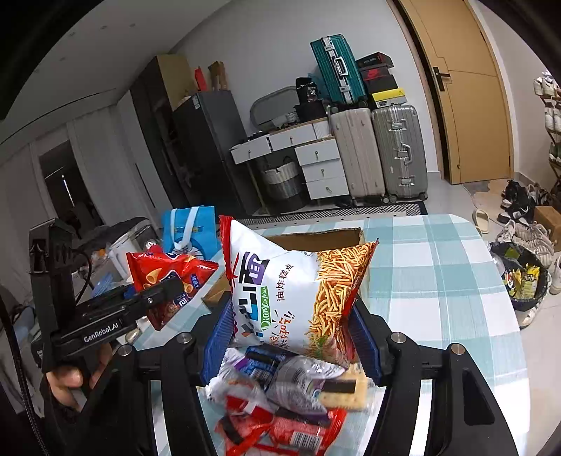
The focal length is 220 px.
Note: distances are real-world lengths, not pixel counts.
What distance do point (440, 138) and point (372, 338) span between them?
2.424 meters

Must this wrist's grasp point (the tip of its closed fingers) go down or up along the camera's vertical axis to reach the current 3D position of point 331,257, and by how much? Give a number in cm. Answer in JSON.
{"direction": "up", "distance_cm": 2.9}

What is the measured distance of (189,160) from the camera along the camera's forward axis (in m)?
2.394

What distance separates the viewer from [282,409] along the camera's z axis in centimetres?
19.6

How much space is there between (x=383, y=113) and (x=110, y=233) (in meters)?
2.777

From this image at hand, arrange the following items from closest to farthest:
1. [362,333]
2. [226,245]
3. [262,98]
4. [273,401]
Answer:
[362,333] < [226,245] < [273,401] < [262,98]

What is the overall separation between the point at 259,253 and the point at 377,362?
7.6 cm

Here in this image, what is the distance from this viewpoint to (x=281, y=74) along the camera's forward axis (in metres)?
1.850

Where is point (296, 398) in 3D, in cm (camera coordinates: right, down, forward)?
(0.6, 16.5, 18.5)

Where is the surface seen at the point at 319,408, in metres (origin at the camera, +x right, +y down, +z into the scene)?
(0.029, 0.169, 0.171)

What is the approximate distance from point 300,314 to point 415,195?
190.2cm

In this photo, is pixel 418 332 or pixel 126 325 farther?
pixel 418 332

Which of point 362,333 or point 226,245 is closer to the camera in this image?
point 362,333

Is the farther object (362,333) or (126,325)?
(126,325)

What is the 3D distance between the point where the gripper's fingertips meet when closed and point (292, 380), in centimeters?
13.3

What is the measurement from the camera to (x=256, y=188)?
239.8cm

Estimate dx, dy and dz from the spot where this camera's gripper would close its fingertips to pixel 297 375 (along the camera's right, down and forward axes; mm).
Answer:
(6, 107, 73)

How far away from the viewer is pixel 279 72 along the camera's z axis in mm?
1837

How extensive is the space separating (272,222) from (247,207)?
457 millimetres

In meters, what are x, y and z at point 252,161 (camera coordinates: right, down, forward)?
(-0.414, -0.896, 2.235)

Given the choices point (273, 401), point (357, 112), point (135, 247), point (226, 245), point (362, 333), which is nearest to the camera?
point (362, 333)

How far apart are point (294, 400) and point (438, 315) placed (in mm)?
245

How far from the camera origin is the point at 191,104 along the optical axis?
1.876m

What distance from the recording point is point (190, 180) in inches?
103.28

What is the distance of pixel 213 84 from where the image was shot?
209.5cm

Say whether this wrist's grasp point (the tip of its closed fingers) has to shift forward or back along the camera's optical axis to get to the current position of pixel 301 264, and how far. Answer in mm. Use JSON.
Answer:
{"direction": "back", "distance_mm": 23}

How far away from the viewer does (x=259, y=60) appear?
1805mm
